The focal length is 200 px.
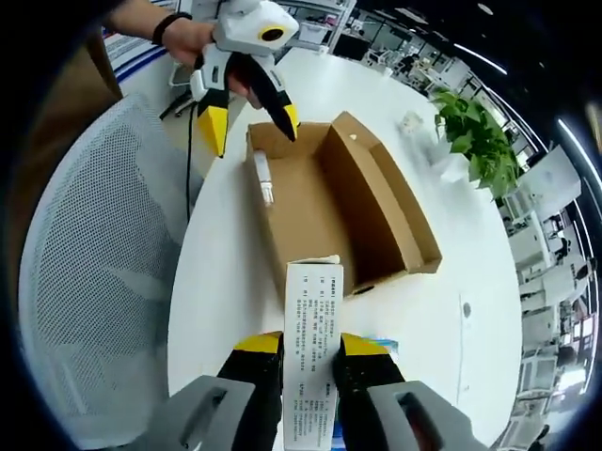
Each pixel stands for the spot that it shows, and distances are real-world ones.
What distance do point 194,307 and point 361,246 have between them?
10.60 inches

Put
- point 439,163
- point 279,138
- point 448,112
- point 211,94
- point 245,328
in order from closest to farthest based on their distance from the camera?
point 211,94, point 245,328, point 279,138, point 448,112, point 439,163

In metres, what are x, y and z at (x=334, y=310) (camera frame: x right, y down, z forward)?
(0.011, 0.033, 0.091)

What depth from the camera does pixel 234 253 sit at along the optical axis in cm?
27.3

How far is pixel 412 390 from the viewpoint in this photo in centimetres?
4.9

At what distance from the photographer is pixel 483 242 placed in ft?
1.625

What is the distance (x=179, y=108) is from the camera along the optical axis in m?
1.276

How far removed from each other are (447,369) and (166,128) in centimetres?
233.1

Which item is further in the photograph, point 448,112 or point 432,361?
point 448,112

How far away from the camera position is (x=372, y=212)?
283 mm

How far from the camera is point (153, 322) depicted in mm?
191

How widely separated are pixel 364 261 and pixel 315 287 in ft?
0.764

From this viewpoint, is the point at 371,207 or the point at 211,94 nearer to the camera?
the point at 211,94

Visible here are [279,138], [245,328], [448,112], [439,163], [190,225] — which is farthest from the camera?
[439,163]

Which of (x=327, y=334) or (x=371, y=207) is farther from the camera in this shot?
(x=371, y=207)

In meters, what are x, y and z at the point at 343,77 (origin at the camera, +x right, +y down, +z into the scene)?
(0.156, -0.796, 0.707)

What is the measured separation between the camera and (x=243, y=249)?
0.915 feet

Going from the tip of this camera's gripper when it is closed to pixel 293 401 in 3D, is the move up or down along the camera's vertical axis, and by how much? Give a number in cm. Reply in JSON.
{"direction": "down", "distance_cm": 2.7}

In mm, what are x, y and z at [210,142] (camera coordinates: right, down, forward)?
(-89, -88, 143)

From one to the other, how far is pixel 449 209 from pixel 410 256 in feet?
0.945

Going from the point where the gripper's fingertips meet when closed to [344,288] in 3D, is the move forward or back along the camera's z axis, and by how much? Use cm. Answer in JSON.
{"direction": "forward", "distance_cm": 16.9}

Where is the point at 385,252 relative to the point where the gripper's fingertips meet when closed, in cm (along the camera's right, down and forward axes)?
(9.3, -4.1, 14.2)

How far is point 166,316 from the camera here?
0.214 m

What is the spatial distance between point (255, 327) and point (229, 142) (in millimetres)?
356

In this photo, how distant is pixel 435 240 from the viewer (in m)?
0.336

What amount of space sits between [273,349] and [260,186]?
215mm

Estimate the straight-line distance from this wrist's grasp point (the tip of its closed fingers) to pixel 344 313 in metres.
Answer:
0.169
